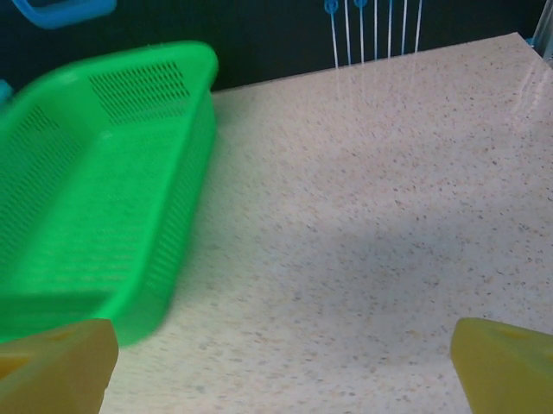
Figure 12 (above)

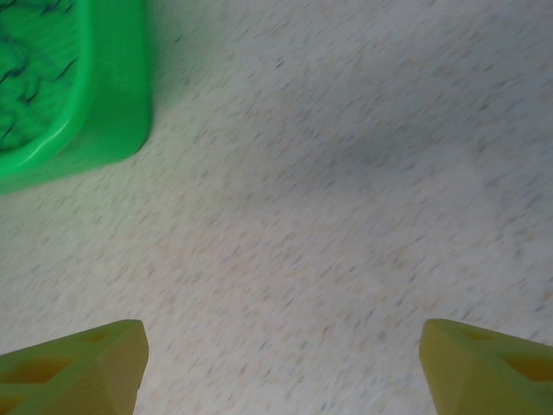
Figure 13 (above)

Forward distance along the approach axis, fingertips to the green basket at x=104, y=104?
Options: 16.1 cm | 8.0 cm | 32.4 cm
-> 16.1 cm
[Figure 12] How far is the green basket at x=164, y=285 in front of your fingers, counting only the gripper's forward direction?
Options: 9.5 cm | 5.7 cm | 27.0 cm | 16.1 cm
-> 16.1 cm
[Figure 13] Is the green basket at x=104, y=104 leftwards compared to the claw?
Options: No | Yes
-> Yes
